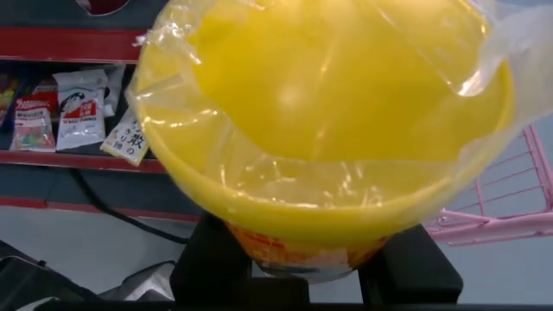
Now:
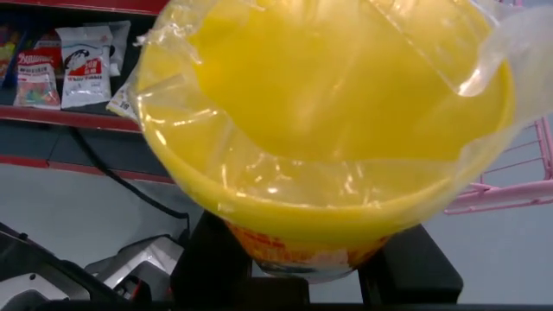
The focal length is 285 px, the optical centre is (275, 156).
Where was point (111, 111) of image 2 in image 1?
[105, 152]
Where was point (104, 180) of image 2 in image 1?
[102, 218]
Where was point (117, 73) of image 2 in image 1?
[112, 114]
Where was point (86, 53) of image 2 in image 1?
[82, 96]
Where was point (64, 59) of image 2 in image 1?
[60, 102]
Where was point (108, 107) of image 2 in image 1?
[102, 148]
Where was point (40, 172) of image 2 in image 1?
[38, 213]
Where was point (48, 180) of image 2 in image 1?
[46, 220]
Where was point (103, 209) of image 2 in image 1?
[100, 249]
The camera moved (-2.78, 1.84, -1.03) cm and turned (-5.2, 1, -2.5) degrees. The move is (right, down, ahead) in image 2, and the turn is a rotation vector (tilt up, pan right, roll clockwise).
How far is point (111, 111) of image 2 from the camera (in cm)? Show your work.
Same point in image 1: (105, 152)
Lens distortion: small
Without the rotation = (105, 152) rotated by (5.2, -1, 2.5) degrees = (98, 118)
Shift in x = 98 − 111 = -13 px
Pixels from centre = 98 − 275 = -177 px
Depth = (focal length × move right − pixels from centre × move ahead) / shift = (285 × (-2.78) − (-177) × (-1.03)) / (-13) = (-792.3 − 182.31) / (-13) = -974.61 / (-13) = 75.0 cm
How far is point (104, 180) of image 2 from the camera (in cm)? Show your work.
Same point in image 1: (102, 218)
Lens distortion: small
Without the rotation = (102, 218) rotated by (5.2, -1, 2.5) degrees = (96, 184)
Shift in x = 96 − 104 = -8 px, too small to triangulate
Depth by eye ≈ 120.4 cm
